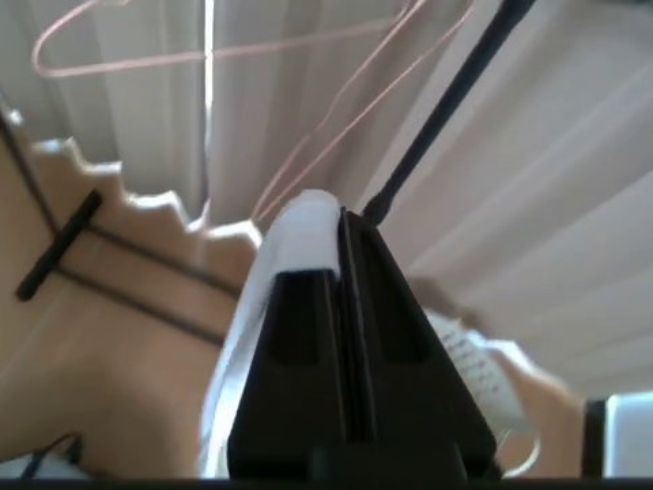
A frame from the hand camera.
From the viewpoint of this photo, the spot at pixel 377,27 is 2.3 ft away.
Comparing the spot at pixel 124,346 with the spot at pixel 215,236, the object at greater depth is the spot at pixel 215,236.
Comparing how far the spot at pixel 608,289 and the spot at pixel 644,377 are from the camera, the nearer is the spot at pixel 608,289.
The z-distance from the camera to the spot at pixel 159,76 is 3.2 ft.
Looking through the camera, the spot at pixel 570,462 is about 4.7 ft away.
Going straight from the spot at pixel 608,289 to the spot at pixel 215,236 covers 3.6 ft.
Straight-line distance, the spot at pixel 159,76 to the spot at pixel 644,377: 4.9 ft.
